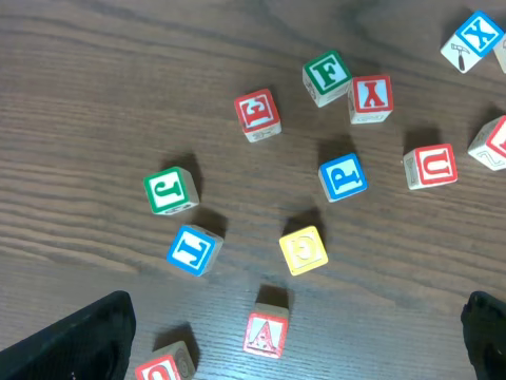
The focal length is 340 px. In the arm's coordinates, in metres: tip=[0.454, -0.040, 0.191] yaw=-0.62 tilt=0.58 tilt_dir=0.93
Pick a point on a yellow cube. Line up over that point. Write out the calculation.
Yellow cube: at (300, 243)
Going straight down, the gripper lands at: (290, 261)
Error right in the image ≈ 0.007 m
Error up in the image ≈ 0.014 m
Image right, in the arm's axes = (cos(yaw), sin(yaw)) = (cos(-0.62), sin(-0.62)) = (0.814, -0.581)
Image up, in the arm's axes = (-sin(yaw), cos(yaw)) = (0.581, 0.814)
Move = error right · image right + error up · image up = 0.007 · (0.814, -0.581) + 0.014 · (0.581, 0.814) = (0.014, 0.007) m
Target = tip + move = (0.454, -0.040) + (0.014, 0.007) = (0.468, -0.033) m
Distance to move = √(0.014² + 0.007²) = 0.016 m
Lined up to begin with (within 0.02 m)? 0.016 < 0.02, so yes
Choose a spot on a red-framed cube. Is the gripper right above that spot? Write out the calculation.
Red-framed cube: at (254, 105)
Going straight down, the gripper lands at: (290, 261)
Error right in the image ≈ -0.030 m
Error up in the image ≈ 0.121 m
Image right, in the arm's axes = (cos(yaw), sin(yaw)) = (cos(-0.62), sin(-0.62)) = (0.814, -0.581)
Image up, in the arm's axes = (-sin(yaw), cos(yaw)) = (0.581, 0.814)
Move = error right · image right + error up · image up = -0.030 · (0.814, -0.581) + 0.121 · (0.581, 0.814) = (0.046, 0.116) m
Target = tip + move = (0.454, -0.040) + (0.046, 0.116) = (0.500, 0.076) m
Distance to move = √(0.046² + 0.116²) = 0.125 m
Lined up (within 0.02 m)? 0.125 ≥ 0.02, so no
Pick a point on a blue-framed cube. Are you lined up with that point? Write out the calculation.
Blue-framed cube: at (341, 172)
Going straight down, the gripper lands at: (290, 261)
Error right in the image ≈ 0.039 m
Error up in the image ≈ 0.068 m
Image right, in the arm's axes = (cos(yaw), sin(yaw)) = (cos(-0.62), sin(-0.62)) = (0.814, -0.581)
Image up, in the arm's axes = (-sin(yaw), cos(yaw)) = (0.581, 0.814)
Move = error right · image right + error up · image up = 0.039 · (0.814, -0.581) + 0.068 · (0.581, 0.814) = (0.071, 0.033) m
Target = tip + move = (0.454, -0.040) + (0.071, 0.033) = (0.525, -0.007) m
Distance to move = √(0.071² + 0.033²) = 0.078 m
Lined up (within 0.02 m)? 0.078 ≥ 0.02, so no
